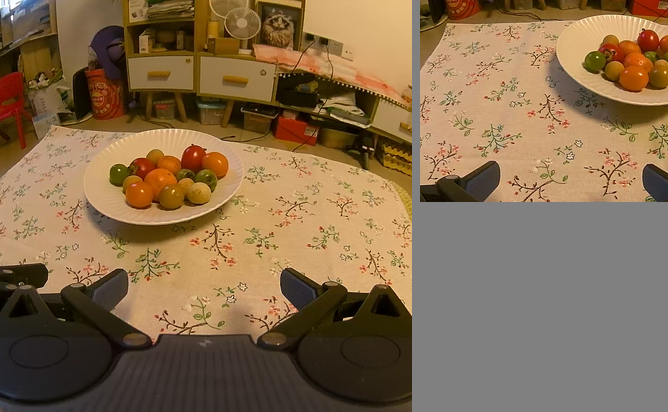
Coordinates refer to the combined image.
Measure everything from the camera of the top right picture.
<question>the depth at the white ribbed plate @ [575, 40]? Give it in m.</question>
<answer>Around 0.325 m</answer>
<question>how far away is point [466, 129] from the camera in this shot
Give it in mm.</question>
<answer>Around 275 mm</answer>
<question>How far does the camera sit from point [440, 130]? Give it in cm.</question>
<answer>Around 27.9 cm</answer>
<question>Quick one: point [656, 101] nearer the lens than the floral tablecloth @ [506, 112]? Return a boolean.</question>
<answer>True</answer>
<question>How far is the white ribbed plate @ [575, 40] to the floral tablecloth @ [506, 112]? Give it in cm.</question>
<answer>Around 14.6 cm</answer>
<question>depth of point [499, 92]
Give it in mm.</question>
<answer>Around 315 mm</answer>
